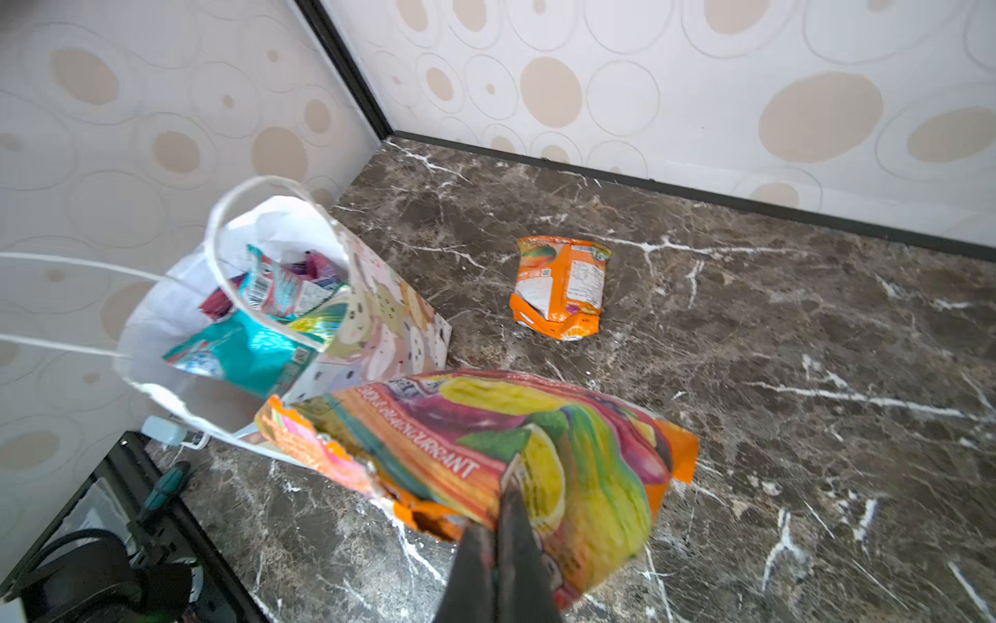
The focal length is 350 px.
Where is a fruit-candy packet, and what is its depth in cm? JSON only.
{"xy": [555, 301], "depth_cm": 43.9}
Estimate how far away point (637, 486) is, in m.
0.104
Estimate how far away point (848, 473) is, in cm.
33.0
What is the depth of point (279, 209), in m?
0.313
